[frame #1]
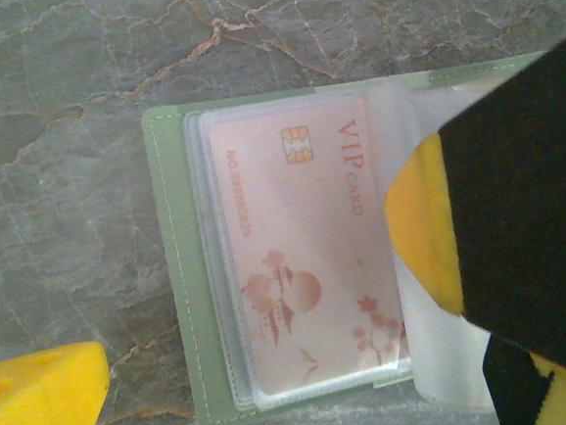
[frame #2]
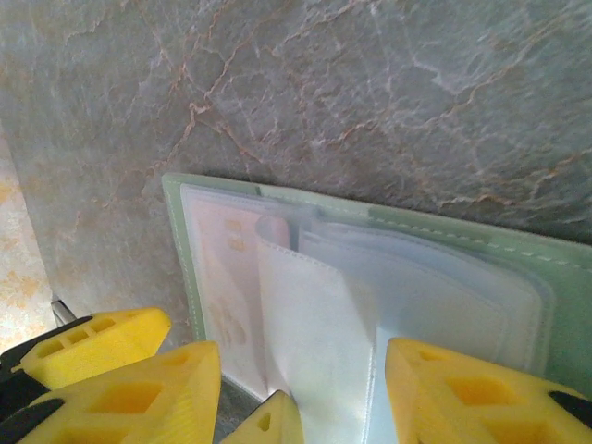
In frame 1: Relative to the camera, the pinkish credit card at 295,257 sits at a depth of 12.2 cm.
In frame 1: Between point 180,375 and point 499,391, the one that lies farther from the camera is point 180,375.
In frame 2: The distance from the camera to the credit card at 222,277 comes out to 14.7 cm.
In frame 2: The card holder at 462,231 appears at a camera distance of 8.3 cm.
